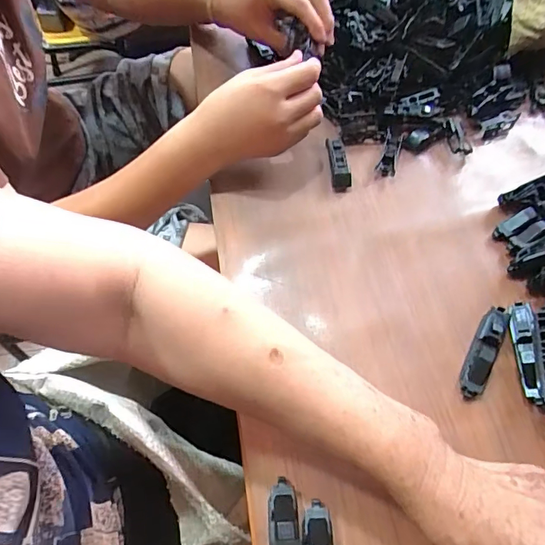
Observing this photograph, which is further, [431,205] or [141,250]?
[431,205]

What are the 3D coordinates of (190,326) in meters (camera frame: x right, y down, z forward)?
(-0.046, 0.031, 0.253)

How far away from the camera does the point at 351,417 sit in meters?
0.258

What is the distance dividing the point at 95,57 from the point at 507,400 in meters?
1.623

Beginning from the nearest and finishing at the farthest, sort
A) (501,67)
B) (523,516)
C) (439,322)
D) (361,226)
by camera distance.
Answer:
(523,516)
(439,322)
(361,226)
(501,67)

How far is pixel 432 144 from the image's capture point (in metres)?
0.480

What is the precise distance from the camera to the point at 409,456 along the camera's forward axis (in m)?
0.255

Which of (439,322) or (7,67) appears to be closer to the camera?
(439,322)

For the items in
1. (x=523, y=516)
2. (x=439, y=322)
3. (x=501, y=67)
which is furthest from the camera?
(x=501, y=67)

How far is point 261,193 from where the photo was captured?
455 millimetres

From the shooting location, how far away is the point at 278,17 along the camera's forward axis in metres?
0.490

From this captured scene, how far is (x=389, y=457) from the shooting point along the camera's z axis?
0.255 metres

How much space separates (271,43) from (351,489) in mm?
484

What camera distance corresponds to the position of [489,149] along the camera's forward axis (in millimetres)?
481

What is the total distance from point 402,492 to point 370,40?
46.1 centimetres

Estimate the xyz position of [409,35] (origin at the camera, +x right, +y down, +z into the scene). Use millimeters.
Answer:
(150, -260, 495)

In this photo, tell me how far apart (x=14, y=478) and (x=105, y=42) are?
3.721 ft

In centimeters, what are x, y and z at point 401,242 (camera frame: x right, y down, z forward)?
(12.1, -2.8, 42.2)

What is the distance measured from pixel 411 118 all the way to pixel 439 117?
0.095ft

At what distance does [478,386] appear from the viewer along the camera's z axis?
0.338m

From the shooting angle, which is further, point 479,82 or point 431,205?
point 479,82

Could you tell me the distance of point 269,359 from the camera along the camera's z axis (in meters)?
0.258

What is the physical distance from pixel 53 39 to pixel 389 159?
3.488 ft
